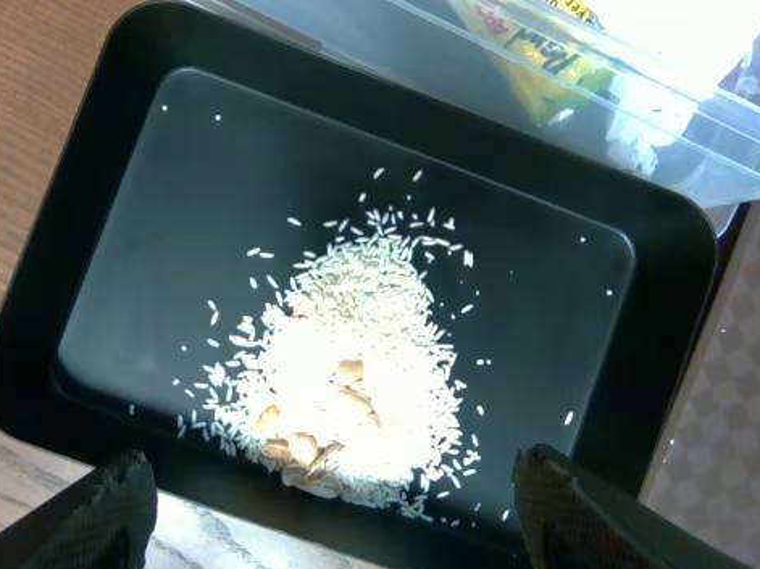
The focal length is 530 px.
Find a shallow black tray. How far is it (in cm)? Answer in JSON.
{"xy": [181, 179], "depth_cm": 24.6}
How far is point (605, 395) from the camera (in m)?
0.249
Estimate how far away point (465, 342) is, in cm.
25.1
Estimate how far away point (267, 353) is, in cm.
24.4
